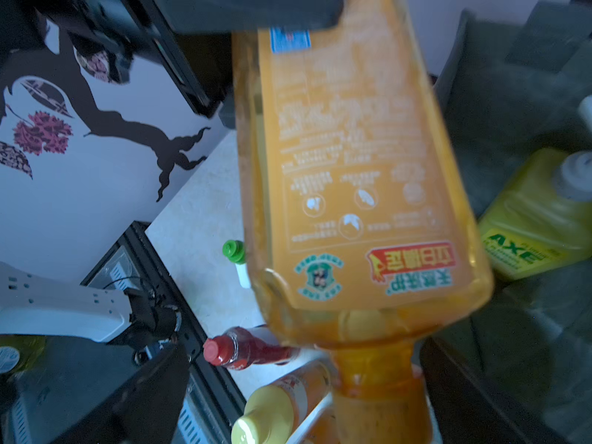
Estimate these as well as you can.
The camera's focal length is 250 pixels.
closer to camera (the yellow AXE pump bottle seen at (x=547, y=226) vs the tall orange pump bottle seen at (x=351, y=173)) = tall orange pump bottle
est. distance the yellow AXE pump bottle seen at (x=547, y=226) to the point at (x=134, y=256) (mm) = 803
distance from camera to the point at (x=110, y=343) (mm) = 434
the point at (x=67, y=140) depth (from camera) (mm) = 527
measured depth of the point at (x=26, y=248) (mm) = 595
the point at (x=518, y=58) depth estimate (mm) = 210
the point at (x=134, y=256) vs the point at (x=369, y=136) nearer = point at (x=369, y=136)
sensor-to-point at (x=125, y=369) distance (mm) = 586
